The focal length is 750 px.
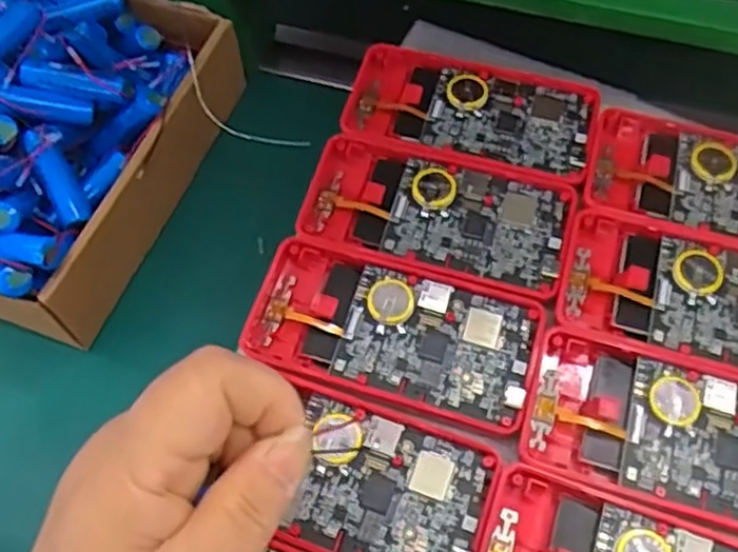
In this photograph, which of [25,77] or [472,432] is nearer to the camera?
[472,432]

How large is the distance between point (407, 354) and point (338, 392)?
0.110 ft

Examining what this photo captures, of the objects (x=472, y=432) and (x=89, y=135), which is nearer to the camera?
(x=472, y=432)

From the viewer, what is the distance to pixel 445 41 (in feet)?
1.383

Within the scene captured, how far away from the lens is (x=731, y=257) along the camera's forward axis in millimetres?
333

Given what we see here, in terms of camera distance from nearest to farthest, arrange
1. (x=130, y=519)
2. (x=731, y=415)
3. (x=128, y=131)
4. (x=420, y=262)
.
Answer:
(x=130, y=519) → (x=731, y=415) → (x=420, y=262) → (x=128, y=131)

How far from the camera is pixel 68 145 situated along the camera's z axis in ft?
1.218

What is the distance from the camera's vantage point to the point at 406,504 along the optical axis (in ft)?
0.957

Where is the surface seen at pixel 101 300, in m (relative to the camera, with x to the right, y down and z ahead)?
(-0.133, 0.012, 0.374)

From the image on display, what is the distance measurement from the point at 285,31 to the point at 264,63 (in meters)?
0.026

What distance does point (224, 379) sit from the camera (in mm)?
199

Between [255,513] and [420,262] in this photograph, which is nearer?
[255,513]

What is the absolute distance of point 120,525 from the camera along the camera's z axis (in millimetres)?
186

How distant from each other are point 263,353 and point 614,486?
0.152 meters

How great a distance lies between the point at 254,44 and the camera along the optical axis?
0.455 m

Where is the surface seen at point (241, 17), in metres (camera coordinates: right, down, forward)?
(-0.073, -0.149, 0.431)

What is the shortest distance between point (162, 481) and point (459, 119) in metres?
0.248

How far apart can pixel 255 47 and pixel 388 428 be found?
26.2 centimetres

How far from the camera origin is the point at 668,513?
0.284m

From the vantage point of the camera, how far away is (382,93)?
389 millimetres

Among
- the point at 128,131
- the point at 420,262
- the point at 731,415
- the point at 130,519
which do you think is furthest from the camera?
the point at 128,131

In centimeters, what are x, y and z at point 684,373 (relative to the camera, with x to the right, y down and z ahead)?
(13.0, 4.0, 30.9)

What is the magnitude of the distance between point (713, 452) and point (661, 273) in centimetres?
8.0
